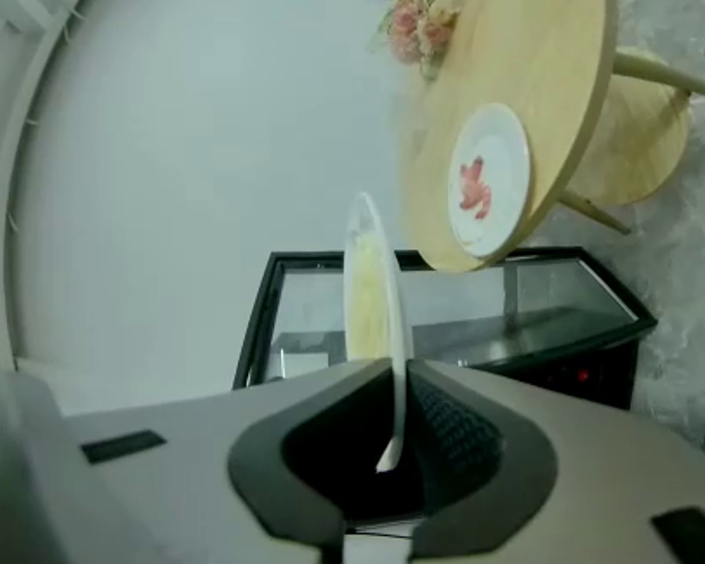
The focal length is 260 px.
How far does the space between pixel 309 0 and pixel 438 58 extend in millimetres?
1245

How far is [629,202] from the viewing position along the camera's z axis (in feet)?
1.120

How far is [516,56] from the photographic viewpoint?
15.2 cm

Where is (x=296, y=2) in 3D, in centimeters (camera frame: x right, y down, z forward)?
(-36.6, -136.1, 89.1)

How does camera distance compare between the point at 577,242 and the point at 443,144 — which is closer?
the point at 443,144

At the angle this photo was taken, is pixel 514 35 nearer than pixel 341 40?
Yes

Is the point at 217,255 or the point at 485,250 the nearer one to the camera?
the point at 485,250

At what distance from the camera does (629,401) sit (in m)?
0.527

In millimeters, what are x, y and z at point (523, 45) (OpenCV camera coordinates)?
(141, -202, 139)

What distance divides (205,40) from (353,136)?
91.4 centimetres

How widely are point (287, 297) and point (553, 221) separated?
100.5 centimetres

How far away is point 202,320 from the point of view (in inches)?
41.37

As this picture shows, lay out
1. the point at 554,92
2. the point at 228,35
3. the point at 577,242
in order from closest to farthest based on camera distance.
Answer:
the point at 554,92 → the point at 577,242 → the point at 228,35

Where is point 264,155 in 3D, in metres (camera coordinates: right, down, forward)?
(-0.372, -0.498, 0.989)

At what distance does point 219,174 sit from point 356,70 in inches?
29.65

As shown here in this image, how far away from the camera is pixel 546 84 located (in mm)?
128

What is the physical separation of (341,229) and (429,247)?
660 millimetres

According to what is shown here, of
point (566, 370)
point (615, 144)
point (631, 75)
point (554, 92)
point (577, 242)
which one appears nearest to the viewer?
point (554, 92)

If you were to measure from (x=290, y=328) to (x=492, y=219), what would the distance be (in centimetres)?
46.0

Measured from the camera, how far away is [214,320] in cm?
105.3

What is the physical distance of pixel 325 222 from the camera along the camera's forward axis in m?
1.035

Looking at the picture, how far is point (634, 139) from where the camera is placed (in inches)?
11.43

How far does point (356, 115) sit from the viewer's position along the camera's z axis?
0.987 meters
